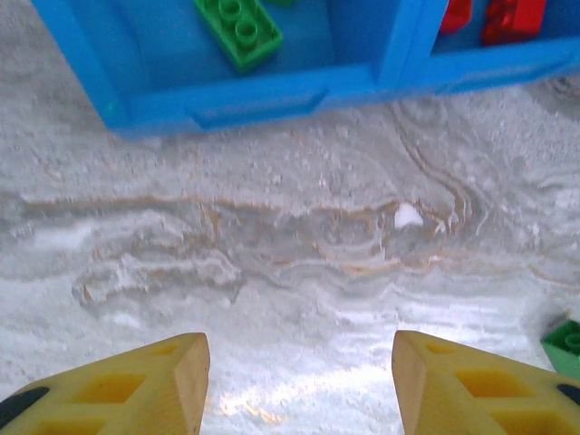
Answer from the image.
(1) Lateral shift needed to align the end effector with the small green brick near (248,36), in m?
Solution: 0.032 left
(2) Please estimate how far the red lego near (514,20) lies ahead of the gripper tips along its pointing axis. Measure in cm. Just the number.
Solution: 19.3
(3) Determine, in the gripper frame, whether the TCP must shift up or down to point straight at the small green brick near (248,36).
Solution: up
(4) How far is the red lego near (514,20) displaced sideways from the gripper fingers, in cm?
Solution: 13.9 right
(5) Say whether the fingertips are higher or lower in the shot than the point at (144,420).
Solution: higher
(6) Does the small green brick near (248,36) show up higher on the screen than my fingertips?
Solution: yes
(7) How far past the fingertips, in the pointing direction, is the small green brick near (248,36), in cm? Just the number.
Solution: 17.7
